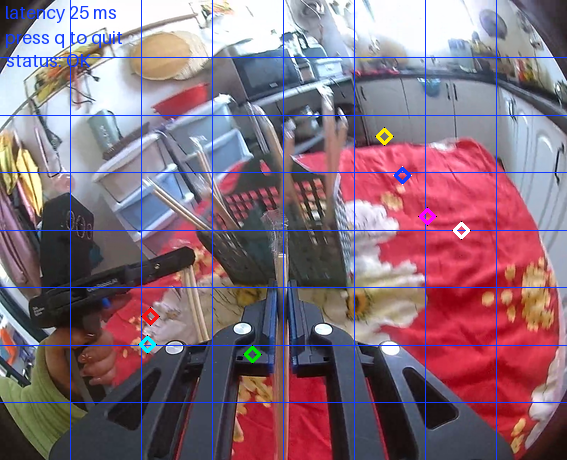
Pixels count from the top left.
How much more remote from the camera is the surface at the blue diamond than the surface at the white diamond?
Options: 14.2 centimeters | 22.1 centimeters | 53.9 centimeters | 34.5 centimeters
14.2 centimeters
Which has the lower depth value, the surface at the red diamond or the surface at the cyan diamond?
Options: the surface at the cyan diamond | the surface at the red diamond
the surface at the cyan diamond
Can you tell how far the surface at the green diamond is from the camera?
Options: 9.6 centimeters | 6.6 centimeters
6.6 centimeters
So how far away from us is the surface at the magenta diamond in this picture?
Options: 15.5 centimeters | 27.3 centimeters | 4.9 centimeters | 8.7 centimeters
27.3 centimeters
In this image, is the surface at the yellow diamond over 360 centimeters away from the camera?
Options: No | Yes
No
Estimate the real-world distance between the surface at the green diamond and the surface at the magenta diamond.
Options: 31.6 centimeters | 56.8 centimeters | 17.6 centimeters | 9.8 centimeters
31.6 centimeters
